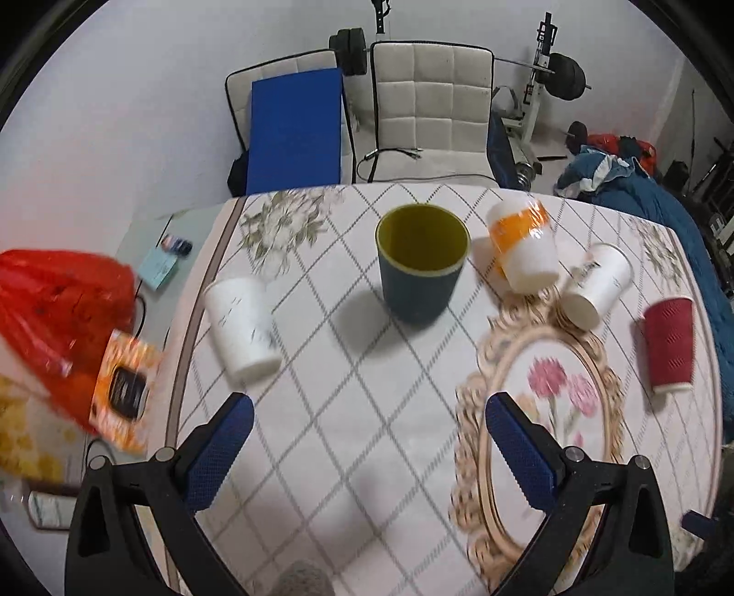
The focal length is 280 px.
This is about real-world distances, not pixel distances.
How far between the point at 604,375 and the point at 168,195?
0.926 meters

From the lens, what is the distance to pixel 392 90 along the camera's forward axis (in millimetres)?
703

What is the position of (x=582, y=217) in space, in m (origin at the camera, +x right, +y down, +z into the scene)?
(0.333, -0.147, 0.328)

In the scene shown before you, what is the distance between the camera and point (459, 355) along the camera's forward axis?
263 mm

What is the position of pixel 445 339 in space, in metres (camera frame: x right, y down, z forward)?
(0.076, 0.028, 0.271)

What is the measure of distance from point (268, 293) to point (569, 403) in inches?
13.95

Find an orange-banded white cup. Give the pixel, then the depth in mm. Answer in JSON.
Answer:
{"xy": [523, 250], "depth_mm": 241}

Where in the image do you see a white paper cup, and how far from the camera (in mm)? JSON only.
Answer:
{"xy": [597, 284], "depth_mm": 220}

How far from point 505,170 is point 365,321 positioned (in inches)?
53.85

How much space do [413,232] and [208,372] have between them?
263mm

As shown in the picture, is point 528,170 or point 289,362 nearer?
point 289,362

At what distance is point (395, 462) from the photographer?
0.226m

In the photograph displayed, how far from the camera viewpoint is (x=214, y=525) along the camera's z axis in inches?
7.88

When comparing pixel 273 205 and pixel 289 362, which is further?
pixel 273 205

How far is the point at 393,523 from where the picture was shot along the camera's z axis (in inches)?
7.85

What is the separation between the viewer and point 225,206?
15.59 inches

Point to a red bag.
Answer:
[55, 312]

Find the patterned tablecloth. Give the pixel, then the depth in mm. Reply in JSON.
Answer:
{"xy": [367, 436], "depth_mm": 238}

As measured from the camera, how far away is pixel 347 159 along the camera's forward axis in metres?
0.863

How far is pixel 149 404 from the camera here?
245 mm

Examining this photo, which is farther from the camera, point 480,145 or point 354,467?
point 480,145
